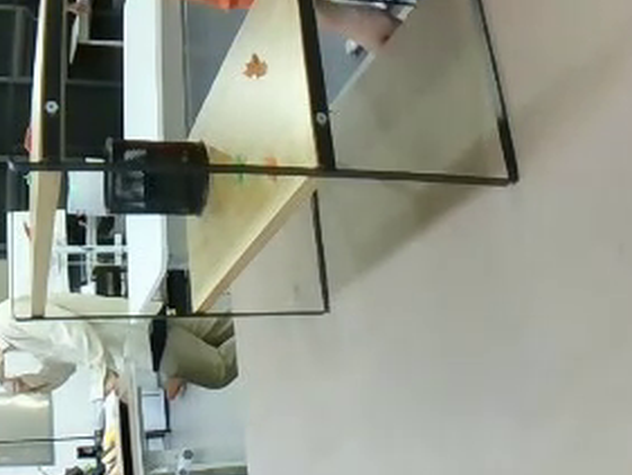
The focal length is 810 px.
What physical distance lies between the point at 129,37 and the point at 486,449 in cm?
222.4

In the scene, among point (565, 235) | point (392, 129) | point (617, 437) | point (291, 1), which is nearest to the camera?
point (617, 437)

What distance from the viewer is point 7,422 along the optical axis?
580.8 centimetres

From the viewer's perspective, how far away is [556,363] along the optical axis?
0.544 meters

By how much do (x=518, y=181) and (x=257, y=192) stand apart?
0.694ft

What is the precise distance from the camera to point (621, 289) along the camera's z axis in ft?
1.592

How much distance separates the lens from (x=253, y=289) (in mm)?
1219

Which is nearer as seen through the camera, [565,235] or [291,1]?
[565,235]

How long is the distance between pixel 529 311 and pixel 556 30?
0.675 feet

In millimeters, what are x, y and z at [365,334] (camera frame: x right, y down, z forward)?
(52, 102, 850)

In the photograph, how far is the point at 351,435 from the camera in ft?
2.860

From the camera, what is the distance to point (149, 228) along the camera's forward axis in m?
2.290

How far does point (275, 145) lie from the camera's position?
617 mm

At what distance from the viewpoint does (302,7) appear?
1.889 feet

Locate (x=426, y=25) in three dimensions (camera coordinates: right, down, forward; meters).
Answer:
(0.101, -0.197, 0.729)

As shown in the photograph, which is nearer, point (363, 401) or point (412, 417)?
point (412, 417)

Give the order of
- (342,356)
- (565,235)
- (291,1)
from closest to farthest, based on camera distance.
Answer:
(565,235), (291,1), (342,356)

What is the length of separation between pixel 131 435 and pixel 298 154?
6.549ft

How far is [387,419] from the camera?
2.604 feet

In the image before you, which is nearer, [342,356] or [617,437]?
[617,437]

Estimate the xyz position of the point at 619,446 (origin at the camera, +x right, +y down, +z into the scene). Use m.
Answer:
(0.193, 0.131, 0.477)

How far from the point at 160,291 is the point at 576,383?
176.5 centimetres

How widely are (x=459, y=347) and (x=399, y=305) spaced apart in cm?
11.8
